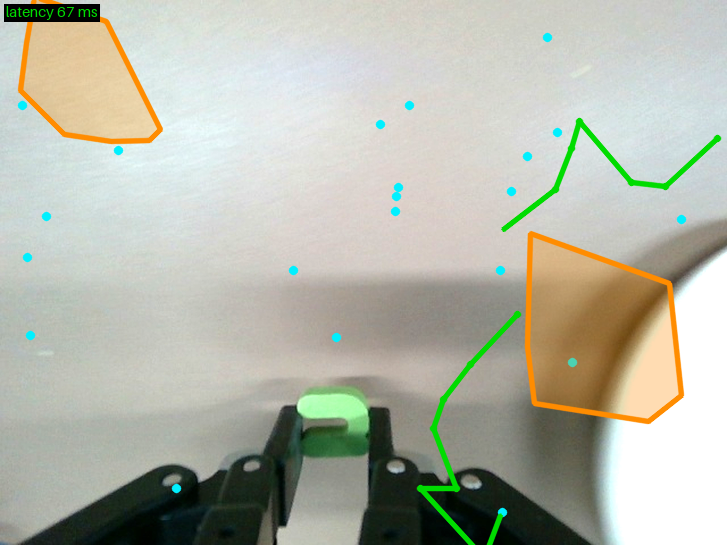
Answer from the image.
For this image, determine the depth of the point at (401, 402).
18.6 cm
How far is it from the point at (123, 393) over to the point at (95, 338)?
2.5 cm
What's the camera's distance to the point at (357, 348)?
18.2 cm
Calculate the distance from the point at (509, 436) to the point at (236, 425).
11.6 cm
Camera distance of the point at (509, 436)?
19.0 cm
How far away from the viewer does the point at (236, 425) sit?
18.2 cm
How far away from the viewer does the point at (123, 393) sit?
17.8 cm
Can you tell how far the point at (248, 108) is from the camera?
16.8 cm
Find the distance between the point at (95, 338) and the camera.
17.5 cm
